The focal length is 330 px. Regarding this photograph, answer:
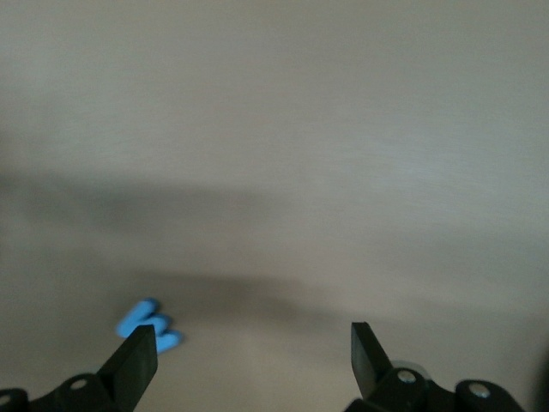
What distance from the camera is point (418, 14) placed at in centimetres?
22.7

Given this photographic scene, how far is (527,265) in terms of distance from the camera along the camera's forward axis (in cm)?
23.8

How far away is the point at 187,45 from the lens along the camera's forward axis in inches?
9.01

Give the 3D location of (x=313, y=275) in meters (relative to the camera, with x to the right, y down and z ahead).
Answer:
(0.027, 0.049, 0.239)

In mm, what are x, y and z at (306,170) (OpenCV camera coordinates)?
(21, -26, 234)

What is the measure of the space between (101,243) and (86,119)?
0.289ft

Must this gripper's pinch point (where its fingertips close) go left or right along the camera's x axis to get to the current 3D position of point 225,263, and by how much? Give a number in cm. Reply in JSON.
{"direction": "left", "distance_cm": 2.6}

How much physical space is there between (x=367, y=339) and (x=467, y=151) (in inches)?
6.69

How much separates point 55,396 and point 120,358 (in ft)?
0.076

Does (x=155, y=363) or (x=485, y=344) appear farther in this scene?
(x=485, y=344)

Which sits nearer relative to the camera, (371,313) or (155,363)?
(155,363)

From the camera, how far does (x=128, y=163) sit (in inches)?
9.21

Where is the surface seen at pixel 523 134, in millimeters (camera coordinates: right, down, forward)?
(175, -52, 232)

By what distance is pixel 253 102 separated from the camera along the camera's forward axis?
0.231 m

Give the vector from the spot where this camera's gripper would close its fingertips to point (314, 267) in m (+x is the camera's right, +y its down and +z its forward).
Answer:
(0.038, -0.017, 0.075)

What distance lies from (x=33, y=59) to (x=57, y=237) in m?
0.126

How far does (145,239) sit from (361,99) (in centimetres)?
18.2

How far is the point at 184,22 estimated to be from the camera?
22.8cm

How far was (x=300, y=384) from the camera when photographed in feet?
0.800

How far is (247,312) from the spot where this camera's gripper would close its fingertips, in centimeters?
7.9

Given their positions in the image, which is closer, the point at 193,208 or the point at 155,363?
the point at 155,363

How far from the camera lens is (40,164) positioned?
23.4cm

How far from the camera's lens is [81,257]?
0.781ft

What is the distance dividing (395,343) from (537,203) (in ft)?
0.469

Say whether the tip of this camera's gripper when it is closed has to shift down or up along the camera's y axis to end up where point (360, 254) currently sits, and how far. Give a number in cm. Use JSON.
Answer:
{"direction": "up", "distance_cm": 2.6}
